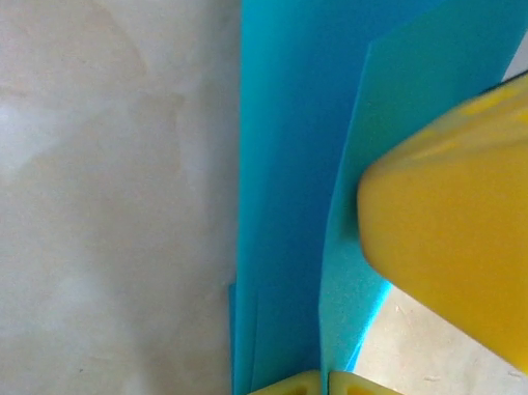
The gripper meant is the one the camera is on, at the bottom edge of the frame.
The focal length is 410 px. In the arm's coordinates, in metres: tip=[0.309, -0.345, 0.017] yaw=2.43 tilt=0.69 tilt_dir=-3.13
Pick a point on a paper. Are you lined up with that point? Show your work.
Paper: at (289, 146)
Spot straight below the gripper: (322, 388)
Offset right in the image ≈ -0.012 m
Offset up in the image ≈ 0.053 m
Image right, in the arm's axes = (cos(yaw), sin(yaw)) = (cos(2.43), sin(2.43)) = (-0.757, 0.653)
Image up, in the arm's axes = (-sin(yaw), cos(yaw)) = (-0.653, -0.757)
Move = offset right * image right + offset up * image up = -0.012 * (-0.757, 0.653) + 0.053 * (-0.653, -0.757) = (-0.026, -0.048) m
Goal = tip + move = (0.309, -0.345) + (-0.026, -0.048) = (0.283, -0.393) m
Length of the move = sqrt((-0.026)^2 + (-0.048)^2) = 0.055 m
Lined up (within 0.02 m)? 0.055 >= 0.02, so no
